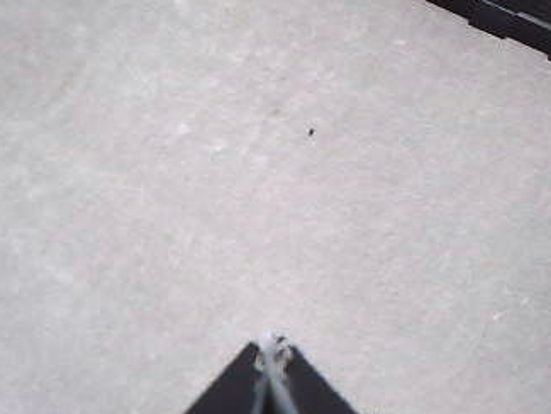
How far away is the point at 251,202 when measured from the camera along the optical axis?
1.431 feet

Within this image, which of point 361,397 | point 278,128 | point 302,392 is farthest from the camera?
point 278,128

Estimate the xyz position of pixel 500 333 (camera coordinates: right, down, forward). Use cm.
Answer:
(12.2, 6.8, 41.3)

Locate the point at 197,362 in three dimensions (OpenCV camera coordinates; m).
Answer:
(-0.042, 0.085, 0.415)

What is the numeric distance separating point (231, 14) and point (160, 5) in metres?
0.044

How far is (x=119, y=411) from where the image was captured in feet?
1.347

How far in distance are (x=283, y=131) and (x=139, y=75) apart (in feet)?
0.307

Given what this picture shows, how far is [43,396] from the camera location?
0.414 metres

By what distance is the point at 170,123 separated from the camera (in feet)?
1.475

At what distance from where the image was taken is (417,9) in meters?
0.462

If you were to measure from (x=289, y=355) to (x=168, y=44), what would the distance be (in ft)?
1.196

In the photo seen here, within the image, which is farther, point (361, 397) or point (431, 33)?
point (431, 33)

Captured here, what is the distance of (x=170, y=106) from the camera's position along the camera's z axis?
0.452 meters

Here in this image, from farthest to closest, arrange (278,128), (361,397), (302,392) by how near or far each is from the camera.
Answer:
1. (278,128)
2. (361,397)
3. (302,392)

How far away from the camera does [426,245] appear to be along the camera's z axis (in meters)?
0.426

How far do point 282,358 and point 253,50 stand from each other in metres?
0.359

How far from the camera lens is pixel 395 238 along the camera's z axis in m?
0.428

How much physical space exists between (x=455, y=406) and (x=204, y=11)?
272 millimetres

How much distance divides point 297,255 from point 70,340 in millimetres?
134

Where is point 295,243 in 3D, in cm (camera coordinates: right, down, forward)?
(1.1, 2.1, 42.9)

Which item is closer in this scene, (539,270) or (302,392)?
(302,392)

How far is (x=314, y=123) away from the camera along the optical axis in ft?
1.464
